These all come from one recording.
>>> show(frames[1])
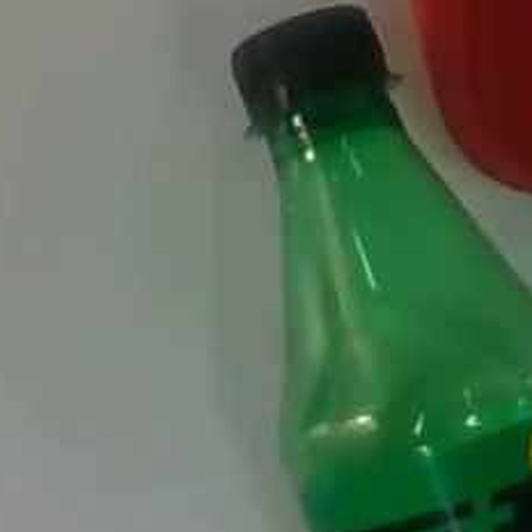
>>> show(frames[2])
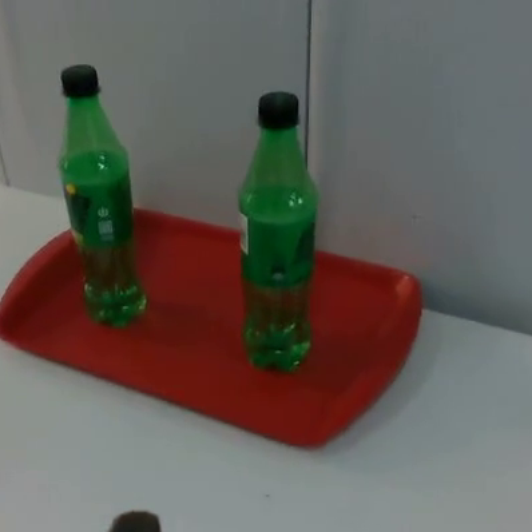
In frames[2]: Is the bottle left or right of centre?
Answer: Left.
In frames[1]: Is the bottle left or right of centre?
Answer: Right.
